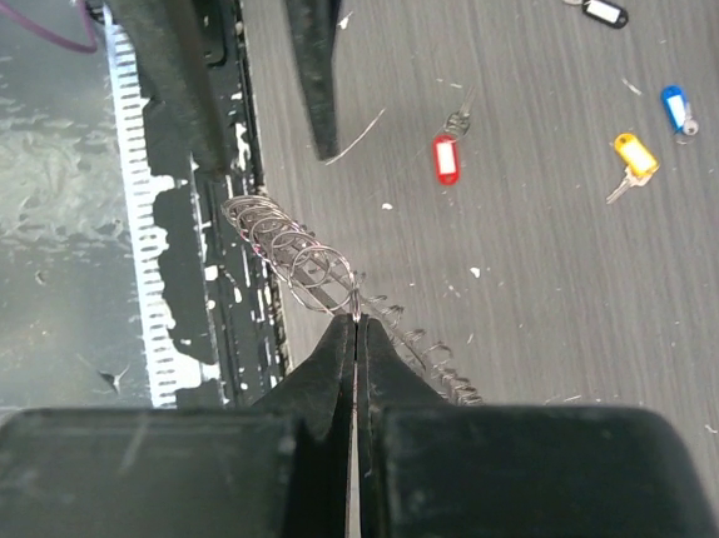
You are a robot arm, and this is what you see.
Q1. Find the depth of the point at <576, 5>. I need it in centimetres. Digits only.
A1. 48.2

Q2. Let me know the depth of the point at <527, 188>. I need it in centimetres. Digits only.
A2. 47.9

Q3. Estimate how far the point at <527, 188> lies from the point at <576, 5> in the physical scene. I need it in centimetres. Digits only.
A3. 19.1

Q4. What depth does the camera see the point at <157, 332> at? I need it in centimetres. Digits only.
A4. 47.9

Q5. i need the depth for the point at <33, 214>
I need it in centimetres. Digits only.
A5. 48.4

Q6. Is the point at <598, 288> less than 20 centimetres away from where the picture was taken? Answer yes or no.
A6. No.

